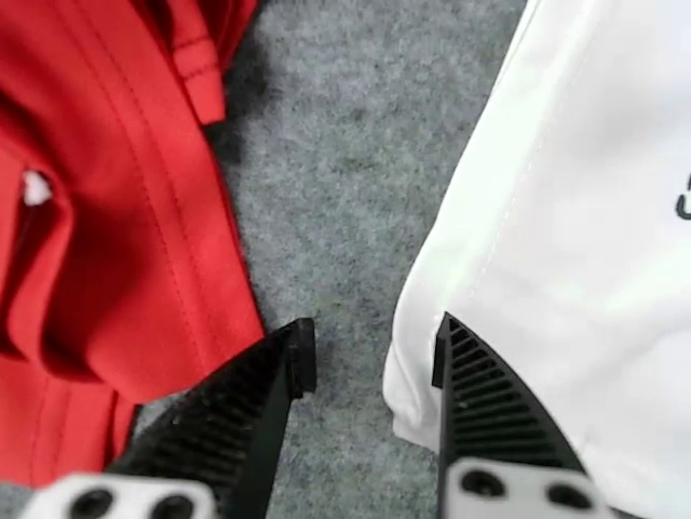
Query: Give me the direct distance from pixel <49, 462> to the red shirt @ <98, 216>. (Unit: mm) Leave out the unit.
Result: 71
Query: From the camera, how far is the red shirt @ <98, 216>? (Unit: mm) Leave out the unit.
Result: 122
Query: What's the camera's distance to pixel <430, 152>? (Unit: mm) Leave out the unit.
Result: 137
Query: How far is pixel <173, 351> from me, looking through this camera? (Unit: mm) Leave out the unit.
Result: 131
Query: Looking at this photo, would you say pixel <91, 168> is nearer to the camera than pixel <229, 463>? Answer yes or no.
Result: No.
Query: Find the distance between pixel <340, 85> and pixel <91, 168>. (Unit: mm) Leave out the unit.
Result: 68
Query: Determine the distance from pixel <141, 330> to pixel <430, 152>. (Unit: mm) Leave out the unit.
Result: 91
